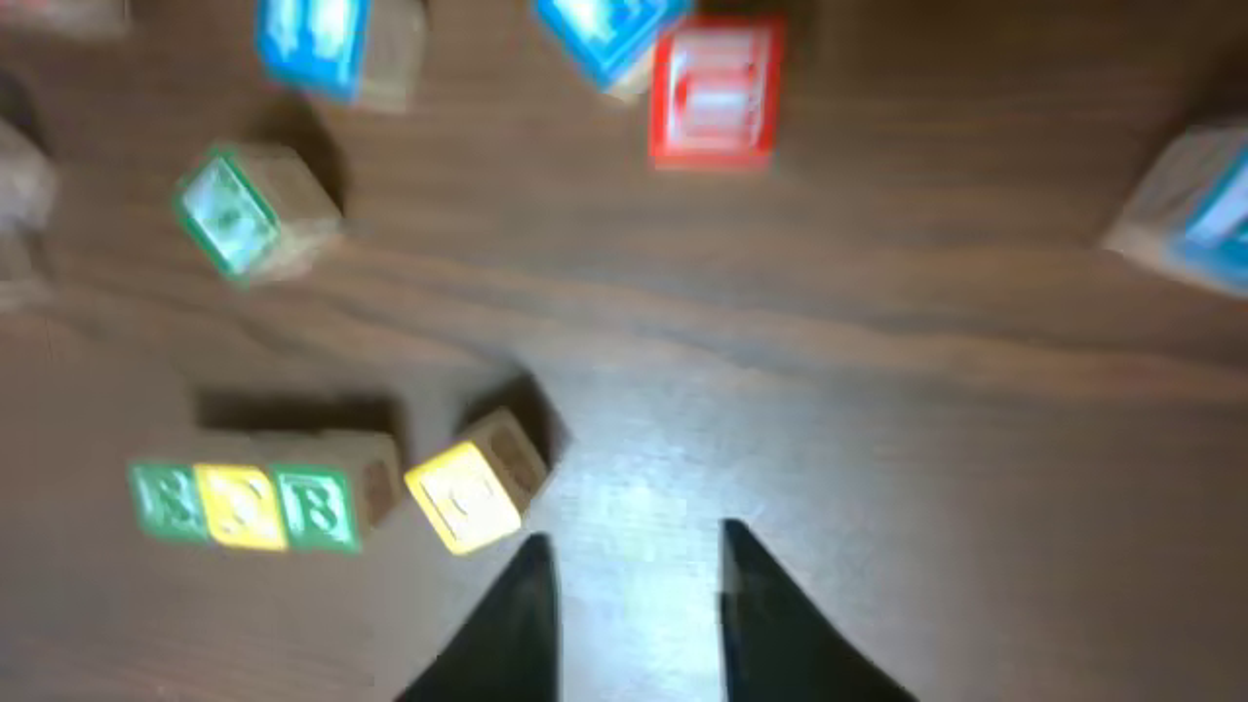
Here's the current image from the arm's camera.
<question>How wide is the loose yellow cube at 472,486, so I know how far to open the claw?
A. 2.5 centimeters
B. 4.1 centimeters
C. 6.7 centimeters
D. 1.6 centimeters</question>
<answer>B.</answer>
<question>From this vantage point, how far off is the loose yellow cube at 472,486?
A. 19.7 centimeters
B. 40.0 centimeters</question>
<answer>A.</answer>
